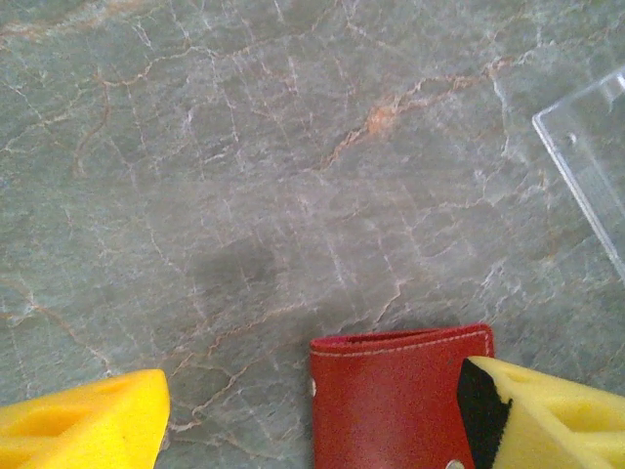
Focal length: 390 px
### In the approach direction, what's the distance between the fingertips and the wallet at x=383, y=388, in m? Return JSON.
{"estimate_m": 0.036}

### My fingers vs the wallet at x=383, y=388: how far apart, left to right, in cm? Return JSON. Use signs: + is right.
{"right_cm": 2.7}

